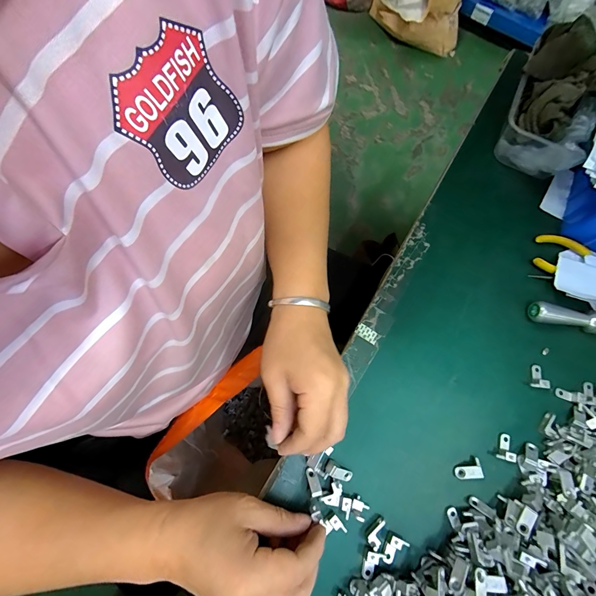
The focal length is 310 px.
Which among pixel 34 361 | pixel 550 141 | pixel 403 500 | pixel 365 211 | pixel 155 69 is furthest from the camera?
pixel 365 211

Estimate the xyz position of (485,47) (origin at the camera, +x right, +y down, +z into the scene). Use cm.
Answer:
(97.9, -131.3, 161.9)

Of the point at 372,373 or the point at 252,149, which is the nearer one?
the point at 252,149

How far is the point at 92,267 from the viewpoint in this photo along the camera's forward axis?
17.1cm

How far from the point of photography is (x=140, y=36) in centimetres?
12.3

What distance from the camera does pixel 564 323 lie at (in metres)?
0.32

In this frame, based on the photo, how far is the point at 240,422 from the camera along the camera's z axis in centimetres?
77.5

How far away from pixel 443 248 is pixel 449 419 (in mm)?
187

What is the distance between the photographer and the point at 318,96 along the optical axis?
21.5 cm

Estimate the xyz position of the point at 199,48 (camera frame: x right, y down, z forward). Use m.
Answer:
(-0.045, -0.115, 0.142)

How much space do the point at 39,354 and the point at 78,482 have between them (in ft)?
0.50

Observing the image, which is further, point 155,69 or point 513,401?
point 513,401

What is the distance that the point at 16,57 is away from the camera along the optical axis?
103mm

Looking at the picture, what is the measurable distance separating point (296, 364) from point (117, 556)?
0.18 metres

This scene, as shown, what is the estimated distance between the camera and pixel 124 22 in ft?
0.39

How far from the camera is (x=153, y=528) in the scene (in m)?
0.22

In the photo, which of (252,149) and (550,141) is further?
(550,141)

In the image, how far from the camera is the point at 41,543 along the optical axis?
207mm

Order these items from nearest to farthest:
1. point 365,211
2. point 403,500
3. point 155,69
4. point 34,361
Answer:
1. point 155,69
2. point 34,361
3. point 403,500
4. point 365,211

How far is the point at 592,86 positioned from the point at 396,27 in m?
1.72

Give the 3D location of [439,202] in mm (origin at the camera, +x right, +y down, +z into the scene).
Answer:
(172, -117, 377)

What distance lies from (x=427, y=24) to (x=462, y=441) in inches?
79.53
